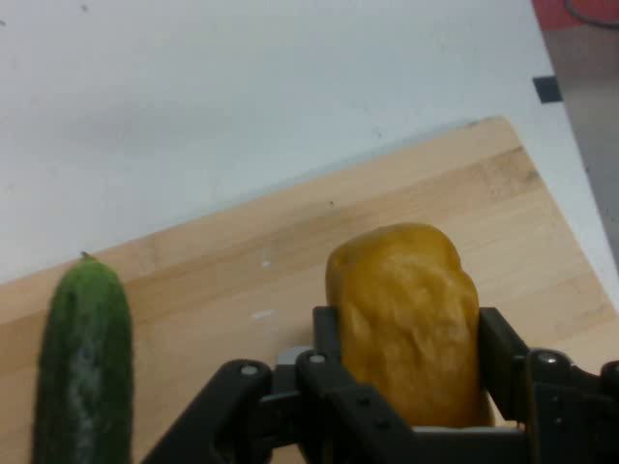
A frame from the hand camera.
estimated depth of pixel (432, 108) - 32.6 centimetres
pixel (18, 404) range from camera - 26.6 centimetres
pixel (445, 163) camera depth - 30.5 centimetres
the yellow potato seen at (406, 320)-to-pixel (557, 302) depth gap - 11.5 centimetres
pixel (470, 211) distance from lens - 29.6 centimetres
pixel (229, 138) camera distance - 32.1 centimetres
pixel (135, 72) distance from lens - 33.8 centimetres
